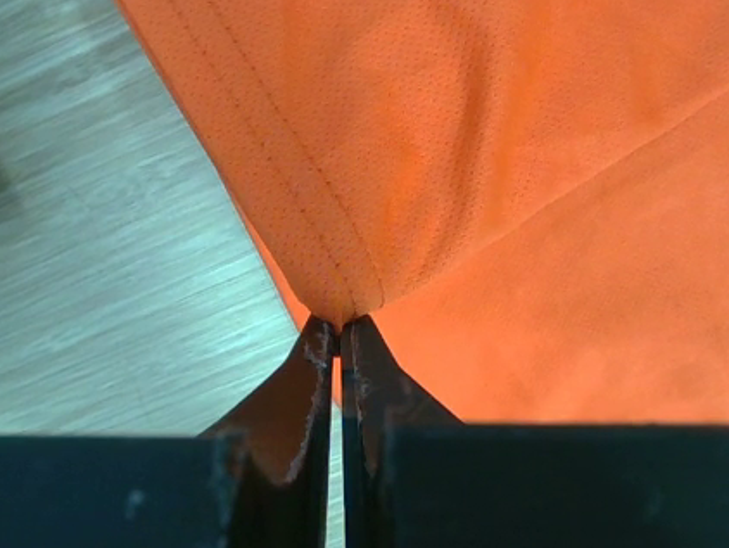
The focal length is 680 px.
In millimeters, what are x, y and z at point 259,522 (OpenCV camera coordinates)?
(-7, 17, 46)

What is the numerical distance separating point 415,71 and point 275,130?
3.5 centimetres

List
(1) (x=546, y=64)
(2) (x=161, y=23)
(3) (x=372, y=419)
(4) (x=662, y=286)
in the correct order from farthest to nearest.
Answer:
(4) (x=662, y=286) → (1) (x=546, y=64) → (2) (x=161, y=23) → (3) (x=372, y=419)

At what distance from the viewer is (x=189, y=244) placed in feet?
0.65

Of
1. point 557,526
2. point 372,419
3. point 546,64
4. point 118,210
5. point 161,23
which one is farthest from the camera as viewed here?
point 118,210

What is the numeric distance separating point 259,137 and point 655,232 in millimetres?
131

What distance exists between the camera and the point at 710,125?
19.6 centimetres

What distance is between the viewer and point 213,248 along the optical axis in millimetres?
200

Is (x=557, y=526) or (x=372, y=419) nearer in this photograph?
(x=557, y=526)

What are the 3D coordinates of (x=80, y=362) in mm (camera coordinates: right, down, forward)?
(-90, 28, 214)

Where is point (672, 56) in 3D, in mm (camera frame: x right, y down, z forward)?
(82, -58, 178)

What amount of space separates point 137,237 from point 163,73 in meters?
0.06

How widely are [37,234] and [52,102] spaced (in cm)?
4.0

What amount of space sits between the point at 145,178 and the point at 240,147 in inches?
2.10

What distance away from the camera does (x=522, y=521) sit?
32 millimetres

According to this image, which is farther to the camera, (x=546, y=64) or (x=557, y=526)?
(x=546, y=64)

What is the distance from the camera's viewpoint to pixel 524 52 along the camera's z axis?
0.533 ft

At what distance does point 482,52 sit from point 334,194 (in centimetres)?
4.9

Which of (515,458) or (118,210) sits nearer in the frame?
(515,458)

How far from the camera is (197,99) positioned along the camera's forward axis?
5.74 inches

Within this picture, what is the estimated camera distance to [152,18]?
0.14 m

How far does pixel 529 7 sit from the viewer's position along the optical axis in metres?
0.16

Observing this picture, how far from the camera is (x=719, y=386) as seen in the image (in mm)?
239
